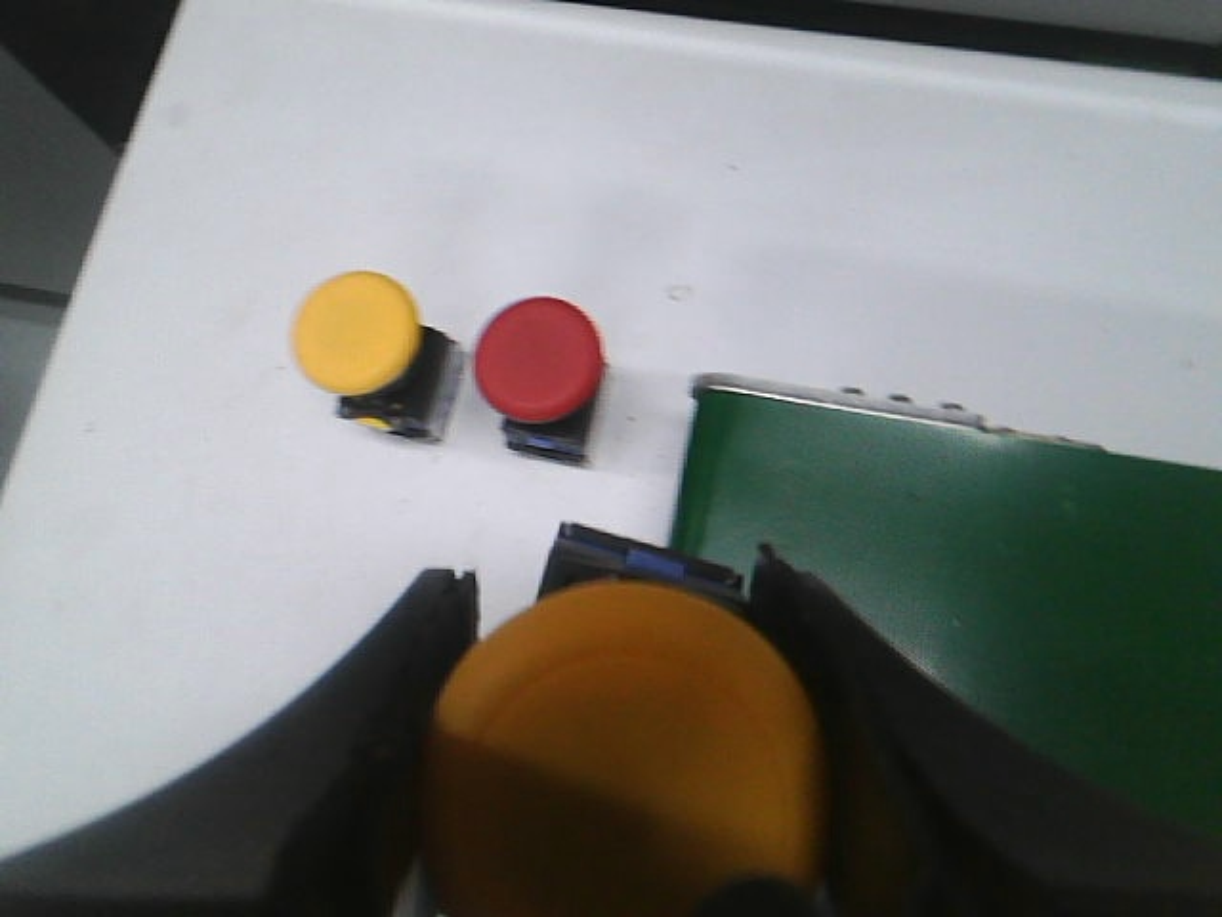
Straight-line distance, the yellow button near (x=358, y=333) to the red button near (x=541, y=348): 56 millimeters.
